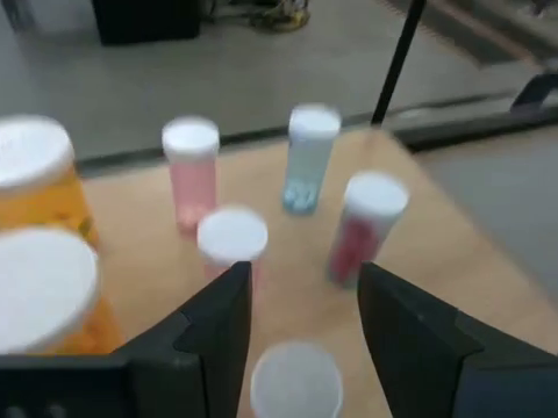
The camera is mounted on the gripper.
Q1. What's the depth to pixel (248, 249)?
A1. 136 millimeters or so.

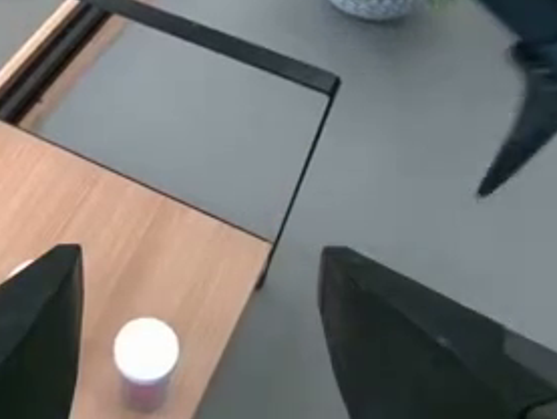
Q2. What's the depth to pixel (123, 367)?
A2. 264 millimeters or so.

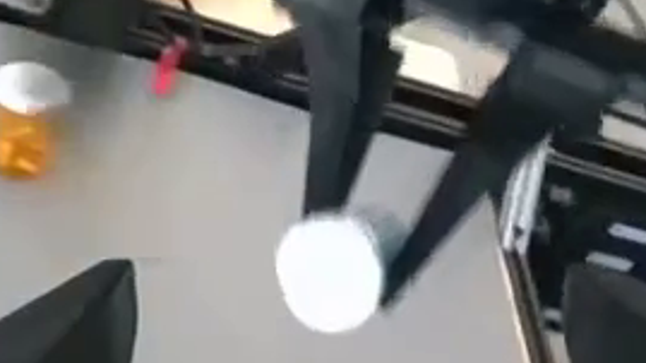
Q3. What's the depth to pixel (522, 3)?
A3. 193 millimeters or so.

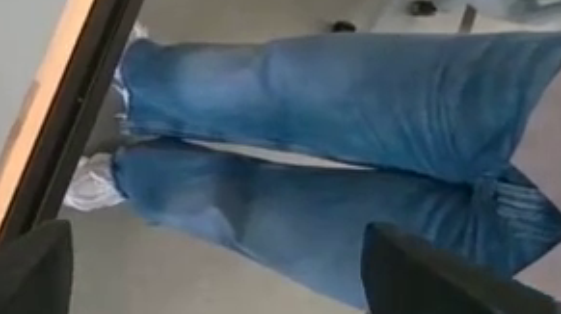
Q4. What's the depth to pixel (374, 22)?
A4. 1681 millimeters or so.

